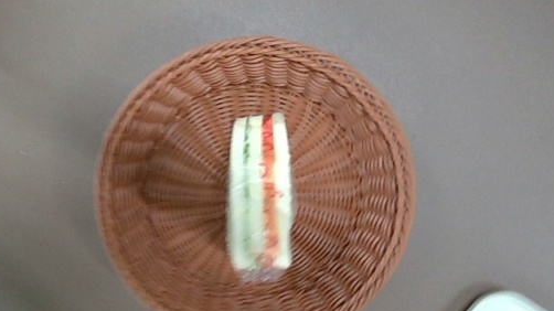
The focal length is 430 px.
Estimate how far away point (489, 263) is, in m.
0.447
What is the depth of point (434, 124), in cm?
41.9
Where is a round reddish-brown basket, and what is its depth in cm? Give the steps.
Pixel: (163, 162)
Edge pixels: (108, 250), (402, 132)
Apparent size = sqrt((402 - 108)**2 + (250 - 132)**2) = 317 px
True size ~ 29.1 cm
Depth = focal length * true size / apparent size = 430 * 29.1 / 317 = 39.5 cm
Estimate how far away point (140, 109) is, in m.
0.387
